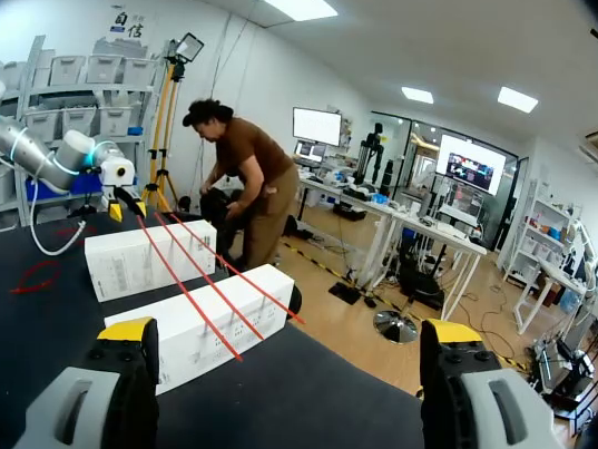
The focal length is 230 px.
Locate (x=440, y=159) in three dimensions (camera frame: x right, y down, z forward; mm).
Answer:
(1225, -549, 1708)

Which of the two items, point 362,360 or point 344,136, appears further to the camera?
point 344,136

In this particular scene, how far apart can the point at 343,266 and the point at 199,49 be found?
2.444m

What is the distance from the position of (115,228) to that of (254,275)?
20.62 inches

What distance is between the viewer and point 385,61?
2.808 metres

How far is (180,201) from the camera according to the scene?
201.8 centimetres

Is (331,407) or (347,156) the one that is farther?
(347,156)

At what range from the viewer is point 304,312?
159.1cm

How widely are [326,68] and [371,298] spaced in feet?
12.903

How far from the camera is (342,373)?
320 mm

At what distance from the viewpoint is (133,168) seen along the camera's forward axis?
0.455 m

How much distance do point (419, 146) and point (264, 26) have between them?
4324 millimetres

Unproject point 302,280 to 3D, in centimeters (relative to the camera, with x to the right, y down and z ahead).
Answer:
(3.0, 47.6, 197.3)

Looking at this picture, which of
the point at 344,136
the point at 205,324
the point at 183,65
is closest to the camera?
the point at 205,324

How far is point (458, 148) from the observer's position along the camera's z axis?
1555 mm

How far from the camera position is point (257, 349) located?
340mm

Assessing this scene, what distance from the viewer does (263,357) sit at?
1.074 feet

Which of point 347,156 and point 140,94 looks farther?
point 347,156

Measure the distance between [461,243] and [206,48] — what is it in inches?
121.77

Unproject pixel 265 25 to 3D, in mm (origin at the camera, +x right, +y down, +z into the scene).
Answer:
(-418, -2685, 2293)

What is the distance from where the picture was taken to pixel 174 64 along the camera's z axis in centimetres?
131.6

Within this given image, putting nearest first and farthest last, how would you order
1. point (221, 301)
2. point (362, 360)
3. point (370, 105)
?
point (221, 301), point (362, 360), point (370, 105)

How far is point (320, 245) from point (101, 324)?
246.6 centimetres
